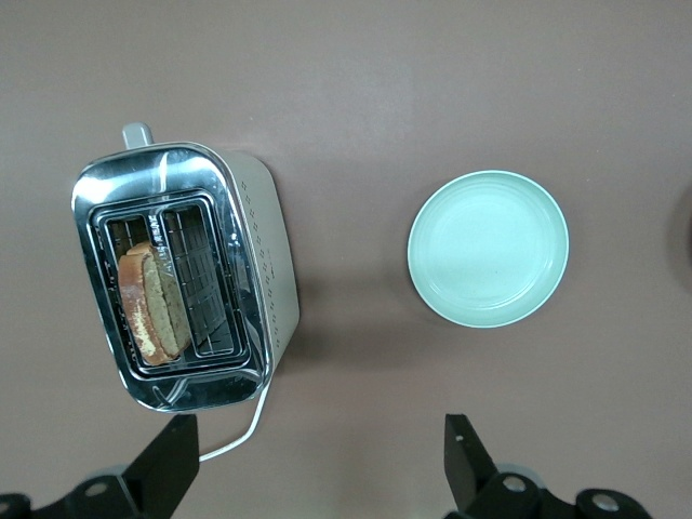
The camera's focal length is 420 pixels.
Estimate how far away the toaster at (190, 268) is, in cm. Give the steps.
Real size ≈ 24.2 cm
Edge pixels: (160, 144), (223, 403)
Size in pixels = √((223 - 160)² + (403 - 144)²) = 267 px
Distance = focal length · real size / size in pixels = 420 · 24.2 / 267 = 38.1 cm
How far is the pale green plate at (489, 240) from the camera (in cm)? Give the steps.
Real size ≈ 19.8 cm
Edge pixels: (408, 249), (568, 249)
Size in pixels = 568 - 408 = 160 px
Distance = focal length · real size / size in pixels = 420 · 19.8 / 160 = 52.0 cm
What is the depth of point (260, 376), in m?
0.394
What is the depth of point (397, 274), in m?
0.550
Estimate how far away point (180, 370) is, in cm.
38.9
